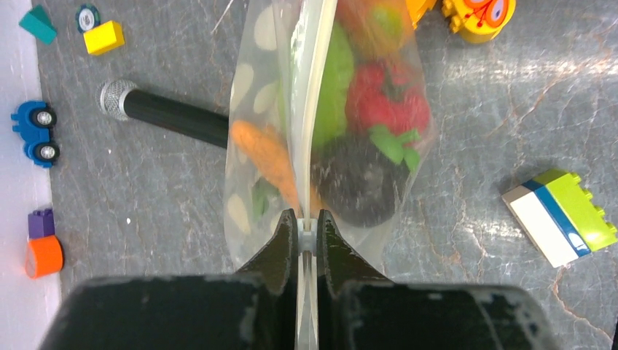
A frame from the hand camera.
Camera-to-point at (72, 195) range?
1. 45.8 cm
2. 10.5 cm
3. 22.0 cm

1. 45.8 cm

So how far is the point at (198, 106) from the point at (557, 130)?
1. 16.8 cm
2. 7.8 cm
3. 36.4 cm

3. 36.4 cm

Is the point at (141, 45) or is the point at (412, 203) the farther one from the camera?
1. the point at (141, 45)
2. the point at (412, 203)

1. the point at (141, 45)

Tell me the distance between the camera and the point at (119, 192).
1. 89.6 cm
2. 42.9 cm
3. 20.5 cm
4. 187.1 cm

2. 42.9 cm

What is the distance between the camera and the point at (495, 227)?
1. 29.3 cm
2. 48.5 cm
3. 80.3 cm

1. 29.3 cm

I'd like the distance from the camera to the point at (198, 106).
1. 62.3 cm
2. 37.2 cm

2. 37.2 cm

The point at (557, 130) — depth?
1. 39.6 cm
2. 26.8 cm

2. 26.8 cm

